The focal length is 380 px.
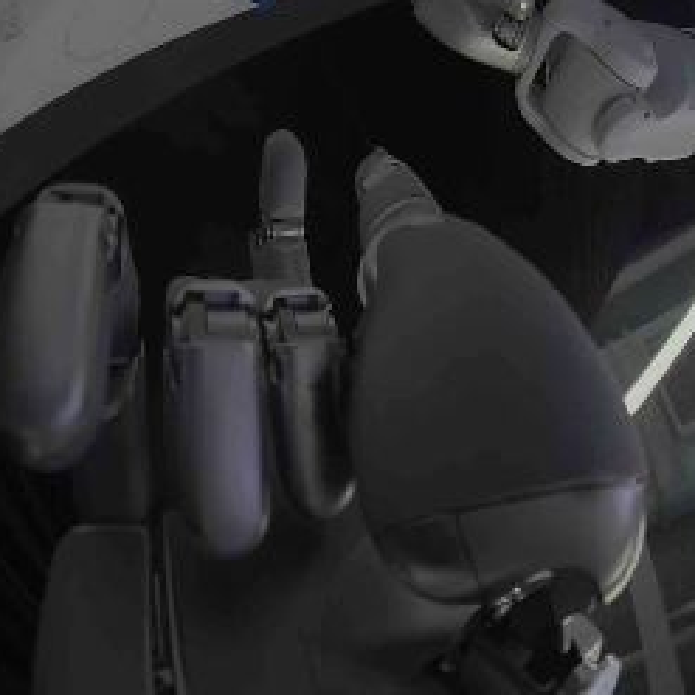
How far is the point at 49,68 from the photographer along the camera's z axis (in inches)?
6.34

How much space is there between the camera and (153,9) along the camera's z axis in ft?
0.64

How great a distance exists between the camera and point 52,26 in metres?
0.14

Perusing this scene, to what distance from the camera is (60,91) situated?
0.19 metres
